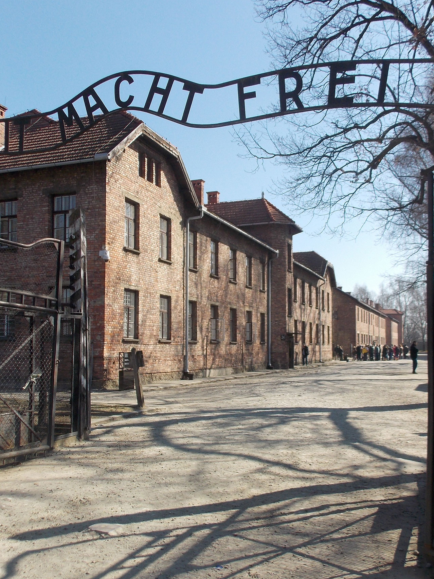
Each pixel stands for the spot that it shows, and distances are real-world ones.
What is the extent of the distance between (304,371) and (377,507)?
2825 cm

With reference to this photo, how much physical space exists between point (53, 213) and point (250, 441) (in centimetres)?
1324

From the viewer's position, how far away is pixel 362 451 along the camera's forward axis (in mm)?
8089

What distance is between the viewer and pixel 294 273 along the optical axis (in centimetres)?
4437

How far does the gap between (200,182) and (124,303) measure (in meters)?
14.0

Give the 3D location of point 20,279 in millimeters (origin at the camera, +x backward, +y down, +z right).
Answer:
(-19458, -324, -6461)

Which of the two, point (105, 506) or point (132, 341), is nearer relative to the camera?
point (105, 506)

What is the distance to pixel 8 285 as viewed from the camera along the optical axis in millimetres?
19365

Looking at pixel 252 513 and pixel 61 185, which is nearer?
pixel 252 513

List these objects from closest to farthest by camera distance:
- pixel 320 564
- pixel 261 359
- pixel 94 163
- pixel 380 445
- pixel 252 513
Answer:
pixel 320 564, pixel 252 513, pixel 380 445, pixel 94 163, pixel 261 359

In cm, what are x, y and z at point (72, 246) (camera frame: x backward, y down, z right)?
(-922, -66, -224)

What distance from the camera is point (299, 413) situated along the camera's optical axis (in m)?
11.9

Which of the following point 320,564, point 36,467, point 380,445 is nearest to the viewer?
point 320,564

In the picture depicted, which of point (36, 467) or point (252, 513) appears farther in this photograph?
point (36, 467)

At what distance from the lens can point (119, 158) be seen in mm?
19462

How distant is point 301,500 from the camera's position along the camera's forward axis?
570 cm

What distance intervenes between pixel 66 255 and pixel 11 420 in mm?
12054

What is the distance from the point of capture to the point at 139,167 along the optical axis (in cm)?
2133

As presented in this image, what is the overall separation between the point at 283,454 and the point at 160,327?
15.2m

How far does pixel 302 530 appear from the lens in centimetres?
482

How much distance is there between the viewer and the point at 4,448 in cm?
716

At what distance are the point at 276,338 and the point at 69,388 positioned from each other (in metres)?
22.1

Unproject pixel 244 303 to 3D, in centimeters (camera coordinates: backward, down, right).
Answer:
(-3324, 80, 155)
